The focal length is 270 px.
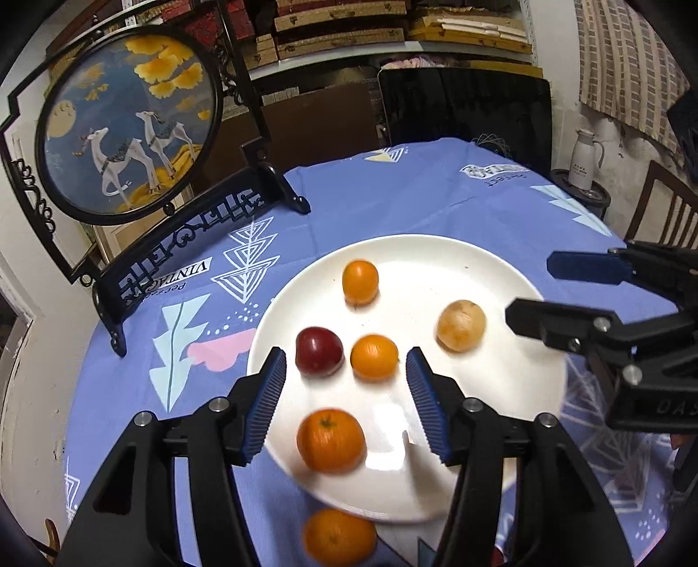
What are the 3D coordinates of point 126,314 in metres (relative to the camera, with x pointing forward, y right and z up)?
(0.336, -0.365, -0.047)

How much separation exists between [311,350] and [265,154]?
0.363m

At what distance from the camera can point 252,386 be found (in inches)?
3.50

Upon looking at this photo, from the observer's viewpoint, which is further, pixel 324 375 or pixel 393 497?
pixel 324 375

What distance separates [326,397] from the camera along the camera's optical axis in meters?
0.200

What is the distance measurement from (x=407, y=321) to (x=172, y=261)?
1.229ft

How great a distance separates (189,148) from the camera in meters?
0.309

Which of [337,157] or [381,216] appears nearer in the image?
[381,216]

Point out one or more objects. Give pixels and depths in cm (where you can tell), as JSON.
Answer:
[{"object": "larger orange", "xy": [330, 441], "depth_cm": 14.2}, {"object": "white thermos", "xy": [586, 158]}, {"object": "wooden chair", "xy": [643, 202]}, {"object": "red plum", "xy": [318, 351], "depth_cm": 19.3}, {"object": "tan fruit", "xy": [461, 326], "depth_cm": 19.0}, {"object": "black carved stand", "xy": [130, 131]}]

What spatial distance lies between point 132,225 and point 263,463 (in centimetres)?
128.2

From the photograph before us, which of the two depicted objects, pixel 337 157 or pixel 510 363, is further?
pixel 337 157

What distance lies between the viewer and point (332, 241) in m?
0.353

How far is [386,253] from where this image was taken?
278 millimetres

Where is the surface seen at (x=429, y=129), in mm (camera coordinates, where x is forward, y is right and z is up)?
(952, 353, 660)

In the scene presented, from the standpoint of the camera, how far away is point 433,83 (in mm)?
810

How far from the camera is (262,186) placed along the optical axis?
1.417 feet

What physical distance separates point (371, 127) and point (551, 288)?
3.382 ft

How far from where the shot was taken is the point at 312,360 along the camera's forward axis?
0.192 meters
